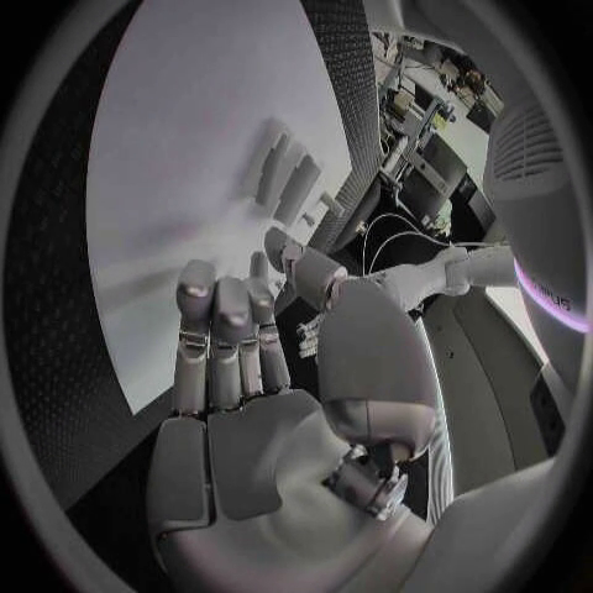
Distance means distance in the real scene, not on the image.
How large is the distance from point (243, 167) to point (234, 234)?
0.058 metres

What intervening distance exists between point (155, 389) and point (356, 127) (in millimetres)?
457

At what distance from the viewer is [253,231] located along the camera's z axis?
0.187m

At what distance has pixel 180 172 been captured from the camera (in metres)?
0.078

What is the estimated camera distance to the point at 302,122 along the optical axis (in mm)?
128

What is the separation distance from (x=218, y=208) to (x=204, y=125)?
0.190ft

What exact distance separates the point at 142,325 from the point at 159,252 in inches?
2.39

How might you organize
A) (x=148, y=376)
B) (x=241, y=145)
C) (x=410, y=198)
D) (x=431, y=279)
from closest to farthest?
1. (x=241, y=145)
2. (x=148, y=376)
3. (x=431, y=279)
4. (x=410, y=198)

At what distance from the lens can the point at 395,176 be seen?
0.980 m

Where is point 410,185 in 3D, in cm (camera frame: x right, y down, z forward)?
(87.7, -65.4, 94.7)

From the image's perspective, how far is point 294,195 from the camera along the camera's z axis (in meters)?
0.156

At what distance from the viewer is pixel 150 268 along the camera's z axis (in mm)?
96

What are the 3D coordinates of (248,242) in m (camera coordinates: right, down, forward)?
(-0.052, -0.051, 0.193)

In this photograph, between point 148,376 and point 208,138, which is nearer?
point 208,138

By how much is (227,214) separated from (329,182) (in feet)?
0.661

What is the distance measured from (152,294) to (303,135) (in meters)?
0.186

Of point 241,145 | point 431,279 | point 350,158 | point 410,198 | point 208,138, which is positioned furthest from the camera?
point 410,198

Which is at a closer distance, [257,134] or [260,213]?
[257,134]

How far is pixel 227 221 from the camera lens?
0.467 ft

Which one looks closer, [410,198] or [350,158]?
[350,158]

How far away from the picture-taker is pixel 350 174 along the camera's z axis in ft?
1.120

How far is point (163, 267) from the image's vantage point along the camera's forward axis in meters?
0.107

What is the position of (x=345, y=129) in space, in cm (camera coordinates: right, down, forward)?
(8.1, -20.4, 19.8)
